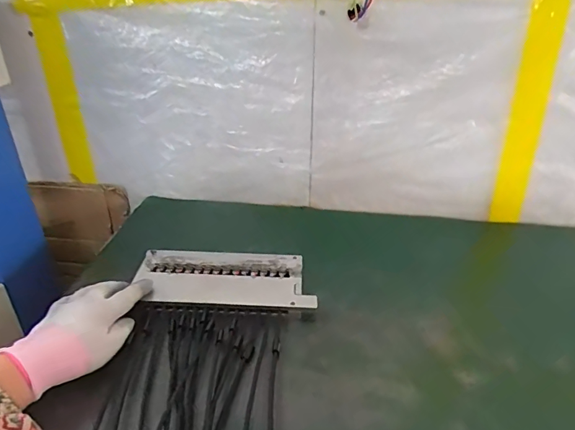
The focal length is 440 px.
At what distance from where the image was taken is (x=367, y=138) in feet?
2.035

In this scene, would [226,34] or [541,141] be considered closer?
[226,34]

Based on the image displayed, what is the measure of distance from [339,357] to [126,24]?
48.6cm

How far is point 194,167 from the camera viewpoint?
691mm

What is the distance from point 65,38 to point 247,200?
34.5cm

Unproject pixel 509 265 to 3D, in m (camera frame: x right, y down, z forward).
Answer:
(0.336, 0.077, 0.659)

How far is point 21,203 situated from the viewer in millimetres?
731

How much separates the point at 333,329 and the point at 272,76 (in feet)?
1.180

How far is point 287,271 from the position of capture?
1.803ft

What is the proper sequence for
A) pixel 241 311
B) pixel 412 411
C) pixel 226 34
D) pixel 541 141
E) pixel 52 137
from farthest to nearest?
pixel 52 137 → pixel 541 141 → pixel 226 34 → pixel 241 311 → pixel 412 411

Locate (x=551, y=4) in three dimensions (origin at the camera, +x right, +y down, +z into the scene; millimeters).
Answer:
(322, -257, 532)

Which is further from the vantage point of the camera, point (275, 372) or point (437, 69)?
point (437, 69)

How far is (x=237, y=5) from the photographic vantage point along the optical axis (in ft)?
1.681

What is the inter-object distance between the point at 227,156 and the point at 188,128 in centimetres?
7.2

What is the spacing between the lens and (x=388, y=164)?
62.4 cm

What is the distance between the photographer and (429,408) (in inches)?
15.52

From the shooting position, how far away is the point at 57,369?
0.382m

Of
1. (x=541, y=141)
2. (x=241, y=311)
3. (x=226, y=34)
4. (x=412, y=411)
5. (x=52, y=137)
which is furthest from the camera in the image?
(x=52, y=137)

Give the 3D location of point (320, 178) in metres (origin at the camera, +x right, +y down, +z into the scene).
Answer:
(0.051, -0.057, 0.684)

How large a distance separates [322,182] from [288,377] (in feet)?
1.128

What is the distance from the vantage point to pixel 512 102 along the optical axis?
0.604 metres

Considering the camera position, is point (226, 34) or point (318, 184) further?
point (318, 184)

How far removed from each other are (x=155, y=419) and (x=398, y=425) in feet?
0.680
